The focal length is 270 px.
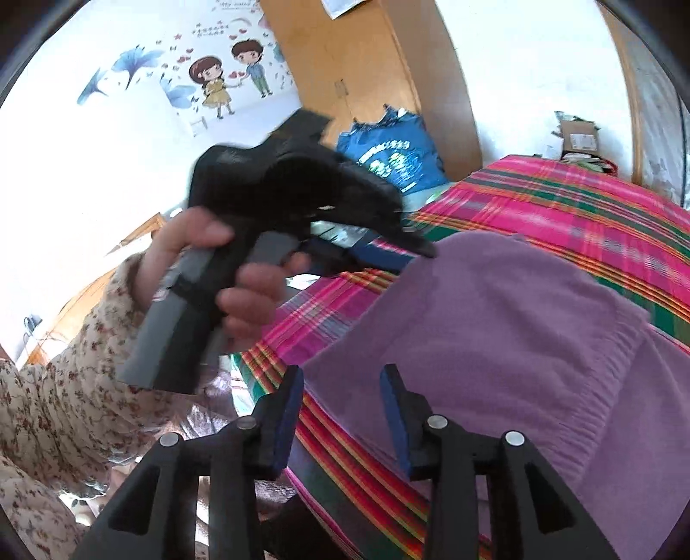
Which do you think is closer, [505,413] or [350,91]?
[505,413]

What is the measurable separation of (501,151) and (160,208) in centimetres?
187.7

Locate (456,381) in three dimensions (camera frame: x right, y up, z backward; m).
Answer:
(0.063, -0.043, -0.134)

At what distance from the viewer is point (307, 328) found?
0.229 m

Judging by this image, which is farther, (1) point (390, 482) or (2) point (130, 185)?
(2) point (130, 185)

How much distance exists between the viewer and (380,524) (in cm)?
10.0

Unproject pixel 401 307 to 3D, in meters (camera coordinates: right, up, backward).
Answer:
(0.040, -0.003, -0.179)

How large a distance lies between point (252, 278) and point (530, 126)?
4.947ft

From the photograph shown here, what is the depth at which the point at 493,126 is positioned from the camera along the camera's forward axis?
1.001 meters

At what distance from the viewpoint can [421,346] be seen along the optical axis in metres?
0.159

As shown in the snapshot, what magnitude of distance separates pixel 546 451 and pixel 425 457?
0.090 meters

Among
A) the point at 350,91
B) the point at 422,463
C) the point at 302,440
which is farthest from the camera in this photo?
the point at 350,91

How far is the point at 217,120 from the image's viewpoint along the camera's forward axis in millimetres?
1096

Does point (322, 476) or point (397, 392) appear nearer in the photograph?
point (397, 392)

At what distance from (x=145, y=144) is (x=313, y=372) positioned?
1.497 metres

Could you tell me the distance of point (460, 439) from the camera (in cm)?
6.3

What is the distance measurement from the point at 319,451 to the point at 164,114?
1601 mm

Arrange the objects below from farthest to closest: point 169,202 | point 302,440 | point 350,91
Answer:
point 169,202 > point 350,91 > point 302,440

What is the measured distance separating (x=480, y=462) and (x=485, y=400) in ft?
0.235

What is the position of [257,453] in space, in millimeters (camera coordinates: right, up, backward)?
(-24, -42, -63)

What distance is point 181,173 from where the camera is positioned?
111.4 centimetres

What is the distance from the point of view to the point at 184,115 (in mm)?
961

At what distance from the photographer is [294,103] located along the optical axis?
133.5 centimetres
